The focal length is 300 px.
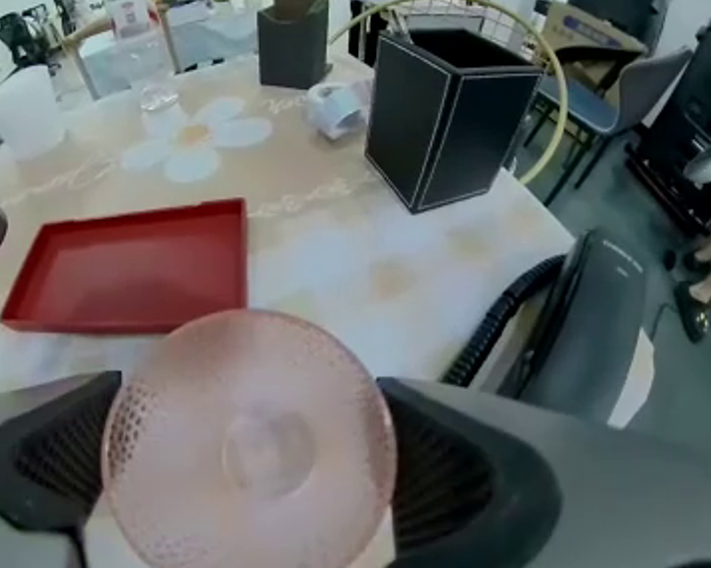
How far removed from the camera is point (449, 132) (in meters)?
0.181

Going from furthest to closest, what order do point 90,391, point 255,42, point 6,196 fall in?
point 255,42, point 6,196, point 90,391

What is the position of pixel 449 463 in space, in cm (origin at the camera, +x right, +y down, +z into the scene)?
(2.7, 4.8, 8.1)

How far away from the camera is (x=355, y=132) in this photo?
0.293m

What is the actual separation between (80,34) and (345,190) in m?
1.102

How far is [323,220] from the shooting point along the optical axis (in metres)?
0.228

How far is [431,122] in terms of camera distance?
179mm

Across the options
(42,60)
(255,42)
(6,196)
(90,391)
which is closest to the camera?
(90,391)

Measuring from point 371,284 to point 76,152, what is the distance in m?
0.379

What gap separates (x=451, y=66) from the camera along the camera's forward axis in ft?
0.487

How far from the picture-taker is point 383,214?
23.9cm

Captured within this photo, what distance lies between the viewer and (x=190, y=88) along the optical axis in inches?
12.79

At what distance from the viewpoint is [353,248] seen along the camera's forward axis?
219mm

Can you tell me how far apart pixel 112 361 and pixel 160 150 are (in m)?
0.231

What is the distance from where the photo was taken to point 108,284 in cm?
16.9

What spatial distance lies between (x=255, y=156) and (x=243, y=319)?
8.59 inches

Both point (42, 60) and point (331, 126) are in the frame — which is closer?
point (331, 126)

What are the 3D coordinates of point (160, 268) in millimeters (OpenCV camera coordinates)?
(-136, -7, 183)

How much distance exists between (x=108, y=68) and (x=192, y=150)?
1009mm

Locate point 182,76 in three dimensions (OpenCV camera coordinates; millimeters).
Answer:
(-255, -328, 345)

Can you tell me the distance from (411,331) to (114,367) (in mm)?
185

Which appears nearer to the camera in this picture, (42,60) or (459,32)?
(459,32)

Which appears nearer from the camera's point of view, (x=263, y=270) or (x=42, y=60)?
(x=263, y=270)
